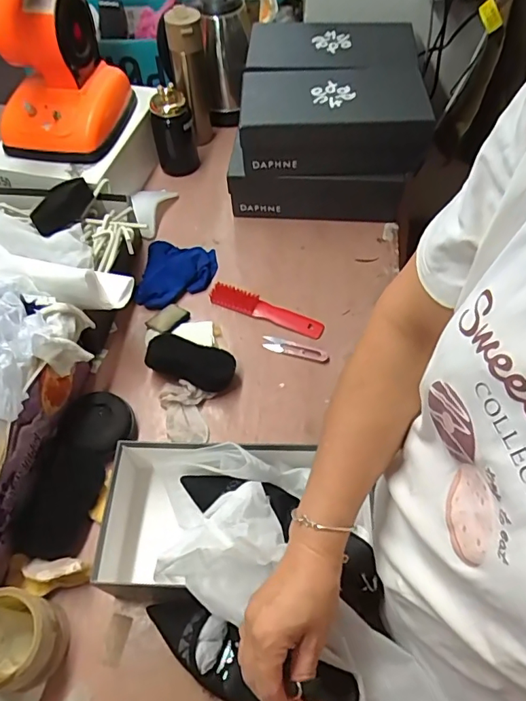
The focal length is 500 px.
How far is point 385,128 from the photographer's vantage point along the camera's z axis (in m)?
0.781

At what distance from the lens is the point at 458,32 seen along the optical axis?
920 mm

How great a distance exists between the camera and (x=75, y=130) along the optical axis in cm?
84.5

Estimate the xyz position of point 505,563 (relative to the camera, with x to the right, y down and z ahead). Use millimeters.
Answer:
(130, 114, 267)

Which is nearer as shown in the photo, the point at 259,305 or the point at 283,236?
the point at 259,305

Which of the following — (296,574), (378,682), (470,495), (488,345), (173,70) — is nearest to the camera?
(488,345)

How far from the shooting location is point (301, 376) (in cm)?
73.3

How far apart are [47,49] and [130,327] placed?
442mm

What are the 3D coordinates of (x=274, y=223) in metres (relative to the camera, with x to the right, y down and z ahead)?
(0.021, -0.232, 0.915)

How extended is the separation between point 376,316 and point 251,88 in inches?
23.54

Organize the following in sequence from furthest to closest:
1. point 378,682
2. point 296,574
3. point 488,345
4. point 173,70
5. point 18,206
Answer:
point 173,70, point 18,206, point 378,682, point 296,574, point 488,345

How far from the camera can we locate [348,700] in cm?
43.1

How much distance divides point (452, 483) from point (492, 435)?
0.075 metres

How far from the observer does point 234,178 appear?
2.840ft

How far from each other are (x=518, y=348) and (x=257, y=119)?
65.6cm

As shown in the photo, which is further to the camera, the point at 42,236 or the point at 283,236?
the point at 283,236

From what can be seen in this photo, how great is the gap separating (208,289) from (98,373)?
0.220 m

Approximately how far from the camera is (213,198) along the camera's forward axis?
94.4 cm

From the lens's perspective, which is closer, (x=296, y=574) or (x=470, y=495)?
(x=470, y=495)

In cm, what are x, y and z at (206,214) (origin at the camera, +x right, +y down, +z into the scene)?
(-10.3, -25.0, 91.7)

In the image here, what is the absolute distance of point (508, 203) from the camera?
280mm

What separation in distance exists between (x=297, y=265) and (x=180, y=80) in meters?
0.481

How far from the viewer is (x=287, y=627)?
38.7 cm
